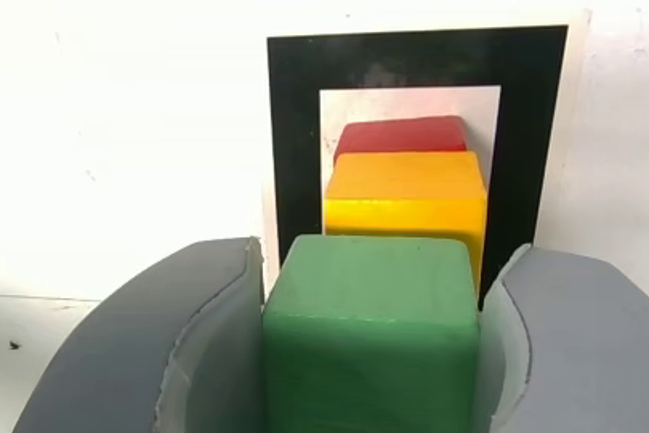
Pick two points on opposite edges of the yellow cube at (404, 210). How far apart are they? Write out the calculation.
Real size: about 3.7 cm
Edges: (324, 200), (485, 220)
Size in the image = sqrt((485 - 324)^2 + (220 - 200)^2) = 162 px
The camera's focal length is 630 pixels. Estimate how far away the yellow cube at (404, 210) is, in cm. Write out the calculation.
Distance from the camera = focal length * real size / size in the image = 630 * 3.7 / 162 = 14.4 cm
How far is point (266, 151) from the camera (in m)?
0.24
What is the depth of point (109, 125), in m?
0.24
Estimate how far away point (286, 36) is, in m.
0.21
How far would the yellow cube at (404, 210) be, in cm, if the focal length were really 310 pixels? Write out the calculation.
Distance from the camera = focal length * real size / size in the image = 310 * 3.7 / 162 = 7.1 cm
